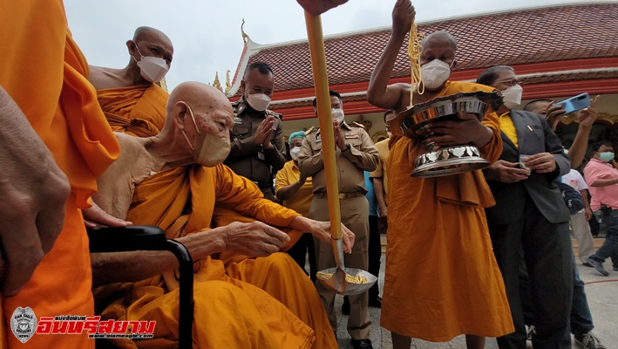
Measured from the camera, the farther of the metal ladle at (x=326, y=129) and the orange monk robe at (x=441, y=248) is the orange monk robe.
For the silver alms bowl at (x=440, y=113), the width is 1.3 feet.
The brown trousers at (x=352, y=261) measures 1.1 feet across.
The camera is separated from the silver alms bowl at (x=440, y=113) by 4.6 feet.
